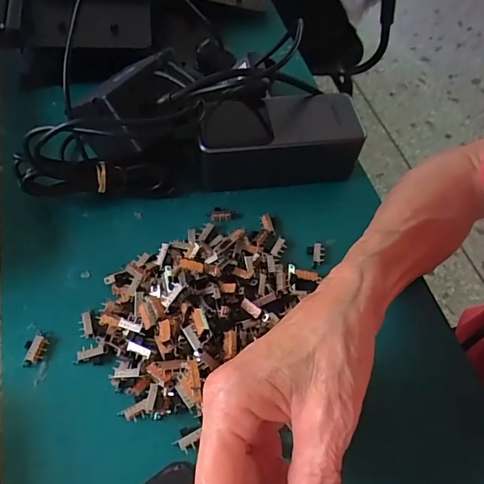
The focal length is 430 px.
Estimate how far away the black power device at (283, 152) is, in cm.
34.7
